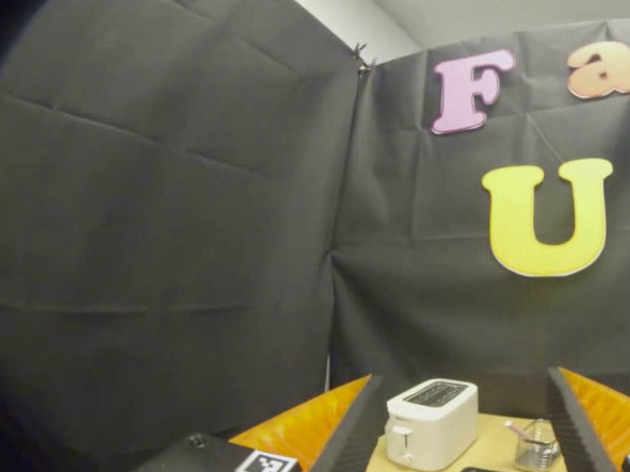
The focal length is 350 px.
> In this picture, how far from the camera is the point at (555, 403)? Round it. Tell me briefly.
The point at (555, 403) appears at a camera distance of 4 inches.
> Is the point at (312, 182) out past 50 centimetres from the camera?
Yes.
